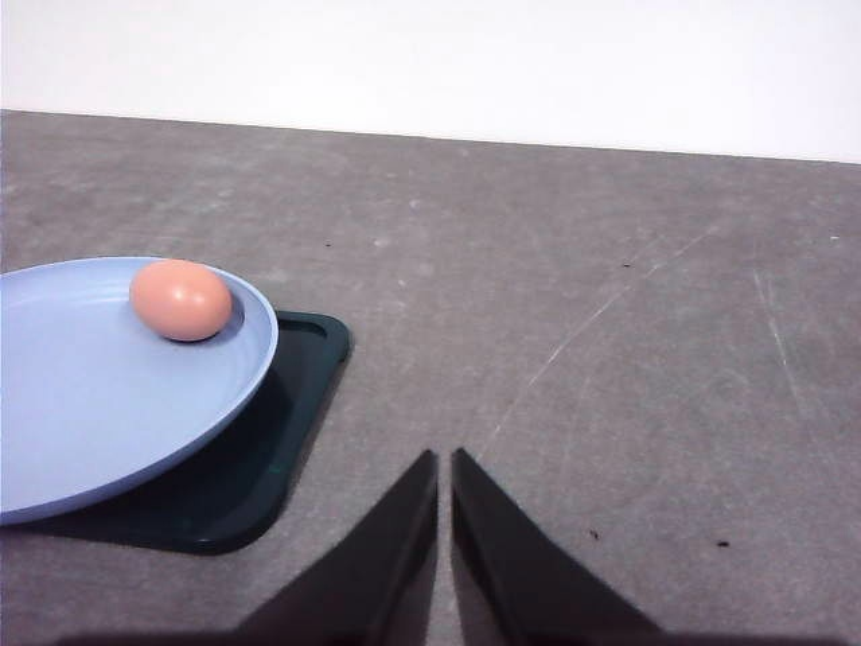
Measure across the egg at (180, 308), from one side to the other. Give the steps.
Actual size ≈ 4.4 cm
Opposite edges: (180, 260), (180, 339)
Size in pixels = 339 − 260 = 79 px
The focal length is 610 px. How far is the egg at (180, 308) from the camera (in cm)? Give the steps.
Distance from the camera = focal length × actual size ÷ size in pixels = 610 × 4.4 ÷ 79 = 34.0 cm
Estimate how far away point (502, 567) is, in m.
0.078
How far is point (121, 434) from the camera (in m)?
0.283
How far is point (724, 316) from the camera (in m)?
0.401
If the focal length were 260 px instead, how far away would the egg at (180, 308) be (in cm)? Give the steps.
Distance from the camera = focal length × actual size ÷ size in pixels = 260 × 4.4 ÷ 79 = 14.5 cm
